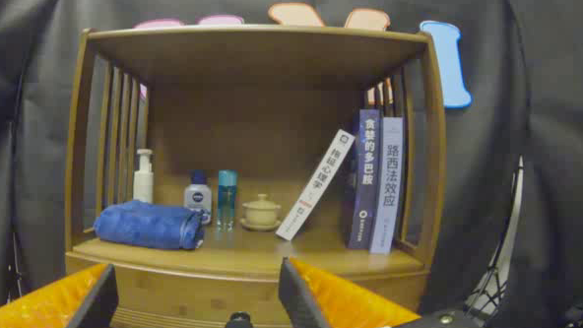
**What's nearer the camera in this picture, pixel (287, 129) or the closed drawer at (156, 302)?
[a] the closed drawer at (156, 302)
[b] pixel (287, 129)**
a

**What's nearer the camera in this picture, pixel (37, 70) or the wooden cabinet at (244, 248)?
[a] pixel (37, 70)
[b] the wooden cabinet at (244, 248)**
b

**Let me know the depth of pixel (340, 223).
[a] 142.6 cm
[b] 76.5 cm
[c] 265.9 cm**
b

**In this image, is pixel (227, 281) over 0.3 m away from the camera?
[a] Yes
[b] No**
a

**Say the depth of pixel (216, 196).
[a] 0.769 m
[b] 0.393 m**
a

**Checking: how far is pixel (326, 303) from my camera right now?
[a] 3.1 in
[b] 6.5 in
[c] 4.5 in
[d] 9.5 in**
c

